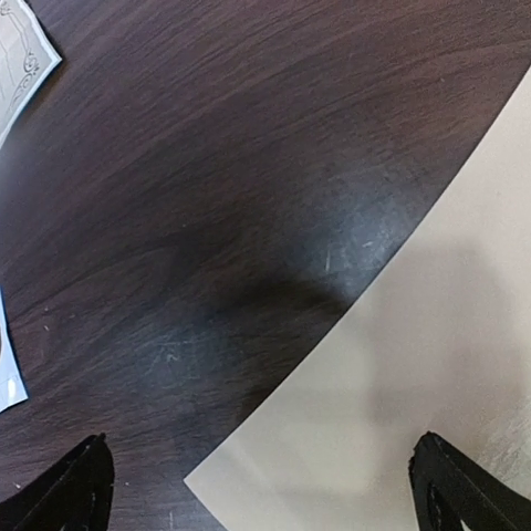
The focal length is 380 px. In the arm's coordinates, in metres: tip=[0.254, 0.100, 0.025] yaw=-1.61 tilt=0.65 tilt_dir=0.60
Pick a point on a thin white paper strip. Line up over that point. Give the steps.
Thin white paper strip: at (11, 58)
Spot straight below the gripper: (288, 440)
Gap right in the picture ≈ -0.198 m
Gap up in the picture ≈ 0.214 m
Picture right, in the arm's axes = (cos(yaw), sin(yaw)) = (cos(-1.61), sin(-1.61)) = (-0.039, -0.999)
Picture up, in the arm's axes = (-sin(yaw), cos(yaw)) = (0.999, -0.039)
Move = gap right × picture right + gap up × picture up = -0.198 × (-0.039, -0.999) + 0.214 × (0.999, -0.039) = (0.222, 0.189) m
New position = tip + move = (0.254, 0.100) + (0.222, 0.189) = (0.476, 0.289) m
Distance to move = √(0.222² + 0.189²) = 0.292 m
Already lined up (within 0.02 m)? 0.292 ≥ 0.02, so no
